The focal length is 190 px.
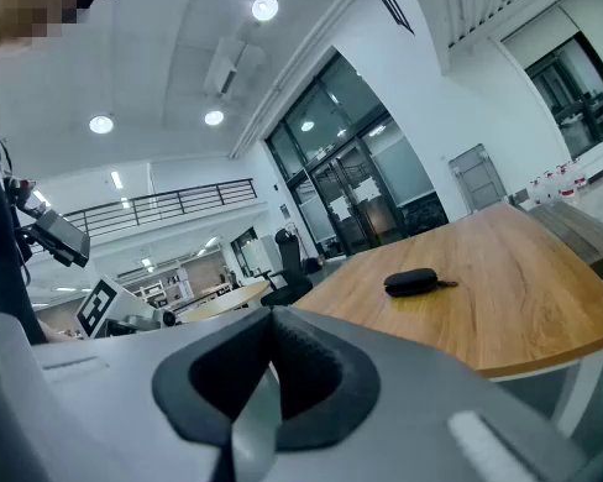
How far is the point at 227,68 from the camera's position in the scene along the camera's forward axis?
8.208ft

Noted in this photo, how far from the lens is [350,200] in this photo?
4157 mm

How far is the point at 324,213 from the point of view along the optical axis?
4740mm

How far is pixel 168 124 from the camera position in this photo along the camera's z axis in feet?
10.499

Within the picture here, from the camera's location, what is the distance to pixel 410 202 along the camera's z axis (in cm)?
333.2

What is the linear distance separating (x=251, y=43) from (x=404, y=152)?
12.394 ft

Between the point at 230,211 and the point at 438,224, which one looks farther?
the point at 230,211

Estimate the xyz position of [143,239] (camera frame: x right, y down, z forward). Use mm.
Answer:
(-3397, 52, 3212)

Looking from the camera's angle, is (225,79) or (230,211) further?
(230,211)

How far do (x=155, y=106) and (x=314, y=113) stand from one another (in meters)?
3.697

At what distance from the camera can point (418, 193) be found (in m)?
3.203

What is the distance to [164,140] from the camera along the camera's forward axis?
11.451 feet

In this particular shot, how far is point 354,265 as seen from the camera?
3.609 feet

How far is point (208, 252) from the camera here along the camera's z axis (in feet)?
17.149

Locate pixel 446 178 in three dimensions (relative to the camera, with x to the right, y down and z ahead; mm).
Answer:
(2369, -921, 2559)

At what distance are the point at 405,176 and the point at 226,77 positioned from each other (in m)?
4.009

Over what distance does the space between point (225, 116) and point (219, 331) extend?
5474mm

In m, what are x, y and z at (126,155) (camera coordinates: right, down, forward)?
(-4.145, -1.968, 2.978)

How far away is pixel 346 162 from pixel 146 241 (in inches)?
187.75

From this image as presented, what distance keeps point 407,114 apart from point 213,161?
4977 mm

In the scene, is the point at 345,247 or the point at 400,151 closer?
the point at 400,151
